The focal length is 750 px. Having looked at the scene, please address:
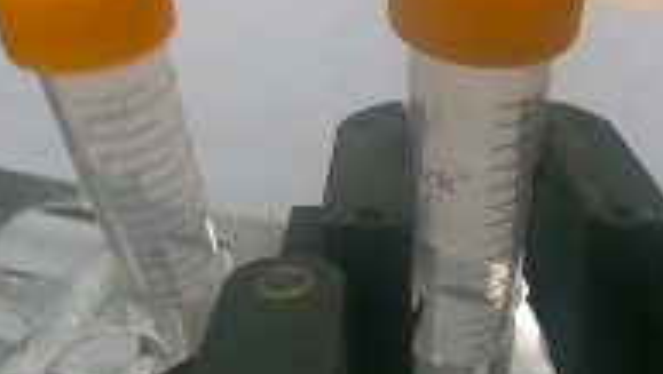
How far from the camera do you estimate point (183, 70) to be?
30.7 cm

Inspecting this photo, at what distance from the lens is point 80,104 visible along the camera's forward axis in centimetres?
9.6

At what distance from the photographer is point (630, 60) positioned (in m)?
0.308

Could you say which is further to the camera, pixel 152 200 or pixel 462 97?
pixel 152 200

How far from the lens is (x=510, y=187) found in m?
0.079

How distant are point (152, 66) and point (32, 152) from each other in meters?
0.191

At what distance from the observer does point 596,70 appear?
0.302 m

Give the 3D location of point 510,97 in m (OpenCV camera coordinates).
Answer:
(0.017, -0.009, 0.070)

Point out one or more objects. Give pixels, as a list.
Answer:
- clear orange-capped tube (479, 108)

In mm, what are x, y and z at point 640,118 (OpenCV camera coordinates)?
(120, -27, 277)

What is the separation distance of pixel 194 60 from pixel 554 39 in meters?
0.261

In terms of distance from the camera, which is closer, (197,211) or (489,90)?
(489,90)

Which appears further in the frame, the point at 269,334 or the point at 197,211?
the point at 197,211

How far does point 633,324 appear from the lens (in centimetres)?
7.7

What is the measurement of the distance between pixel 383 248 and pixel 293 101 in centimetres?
22.0

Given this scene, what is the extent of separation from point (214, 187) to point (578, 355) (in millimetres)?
188

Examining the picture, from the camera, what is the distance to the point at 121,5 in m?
0.088

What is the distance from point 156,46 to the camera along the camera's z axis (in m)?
0.095
